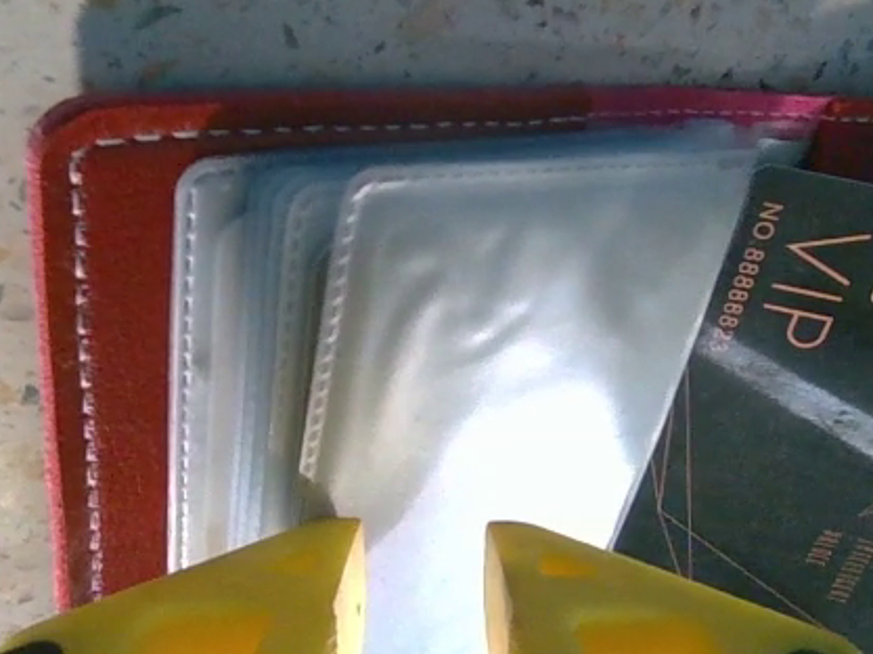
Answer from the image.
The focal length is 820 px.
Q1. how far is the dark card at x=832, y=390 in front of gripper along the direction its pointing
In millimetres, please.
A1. 35mm from the fingertips.

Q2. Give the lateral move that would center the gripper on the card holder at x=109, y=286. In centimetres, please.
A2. Probably 2.7cm left.

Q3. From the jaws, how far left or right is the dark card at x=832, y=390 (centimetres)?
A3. 6.2cm right.

